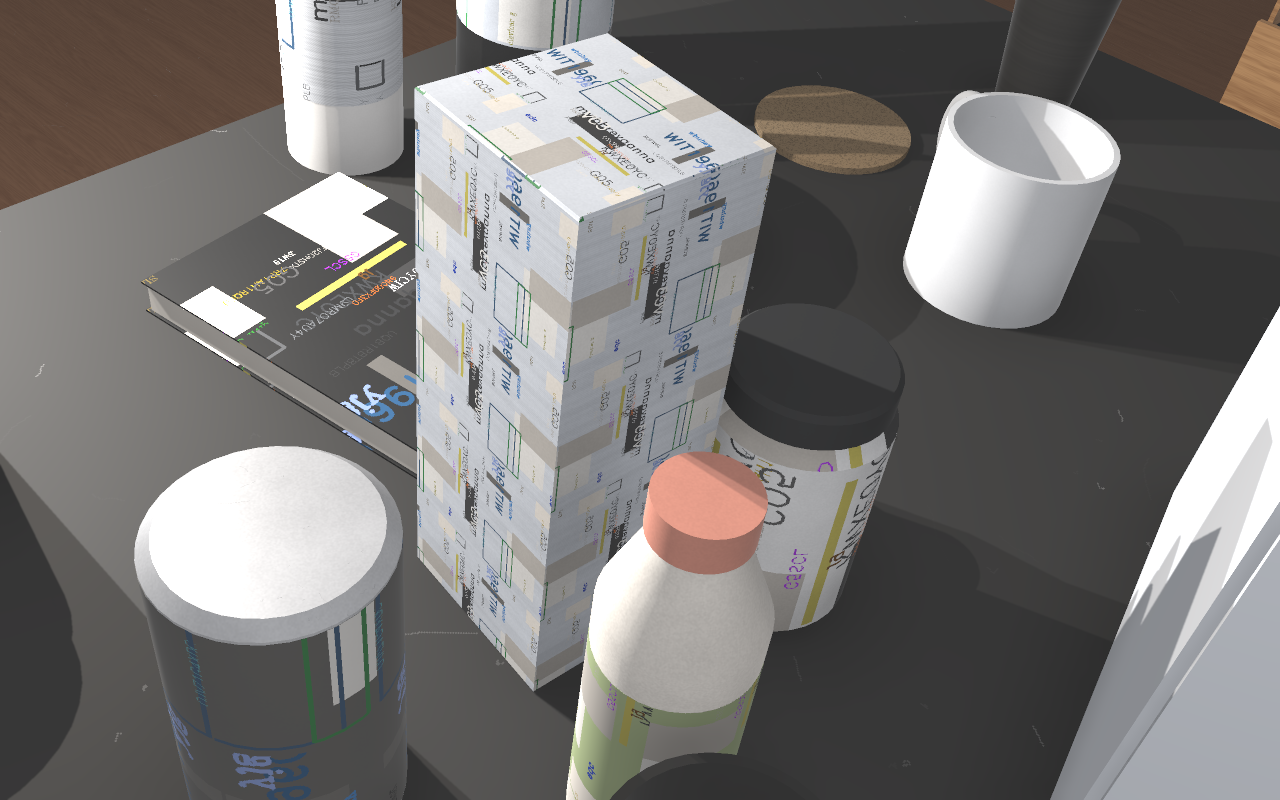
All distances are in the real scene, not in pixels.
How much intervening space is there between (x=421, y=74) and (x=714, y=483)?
0.49 m

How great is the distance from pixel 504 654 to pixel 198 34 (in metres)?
1.84

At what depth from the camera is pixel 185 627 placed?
30.4 cm

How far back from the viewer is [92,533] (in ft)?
1.54

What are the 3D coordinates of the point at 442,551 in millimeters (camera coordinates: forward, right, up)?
(457, -70, -54)

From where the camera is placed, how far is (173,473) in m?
0.50

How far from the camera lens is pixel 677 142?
1.117ft

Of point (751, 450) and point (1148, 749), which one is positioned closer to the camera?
point (1148, 749)

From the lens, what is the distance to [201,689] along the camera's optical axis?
0.32 metres

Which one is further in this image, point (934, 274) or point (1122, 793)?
point (934, 274)

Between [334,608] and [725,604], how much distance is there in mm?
97

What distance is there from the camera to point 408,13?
7.094ft

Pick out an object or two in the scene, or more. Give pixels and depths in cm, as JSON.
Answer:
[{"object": "jar", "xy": [810, 443], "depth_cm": 40.4}, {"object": "coaster", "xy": [832, 129], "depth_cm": 74.0}]

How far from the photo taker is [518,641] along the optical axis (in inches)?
17.09

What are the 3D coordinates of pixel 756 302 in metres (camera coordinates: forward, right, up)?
(0.618, 0.056, 0.047)

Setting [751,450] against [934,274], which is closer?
[751,450]

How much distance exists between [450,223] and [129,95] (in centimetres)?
171.5

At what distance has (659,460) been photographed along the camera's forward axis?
403 millimetres
